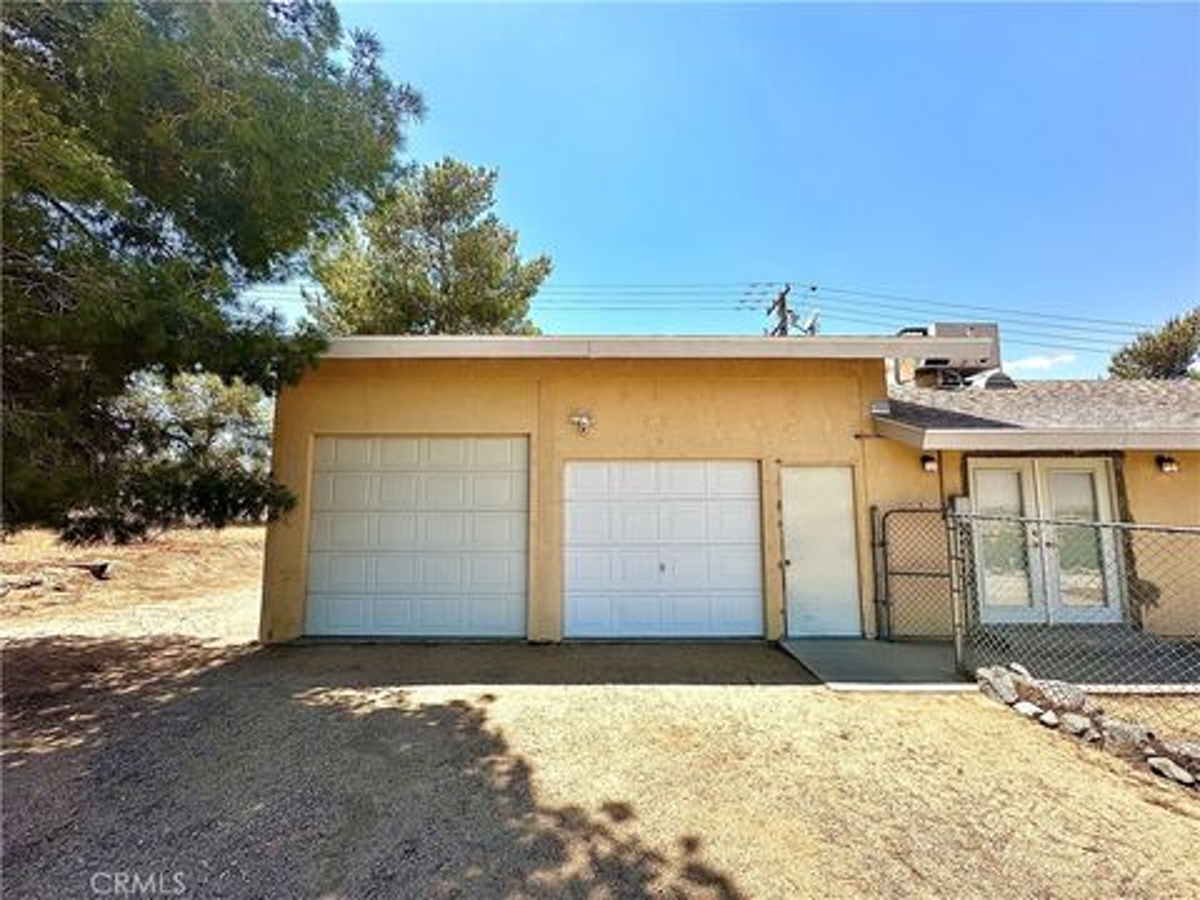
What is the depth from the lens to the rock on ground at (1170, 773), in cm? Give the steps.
Edges: (1146, 758), (1196, 782)
Physical size across the line of sight: about 34.4 cm
Size in pixels = sqrt((1196 - 1146)^2 + (782 - 758)^2) = 55 px
Focal length: about 540 px
Depth = focal length * physical size / size in pixels = 540 * 34.4 / 55 = 337.7 cm
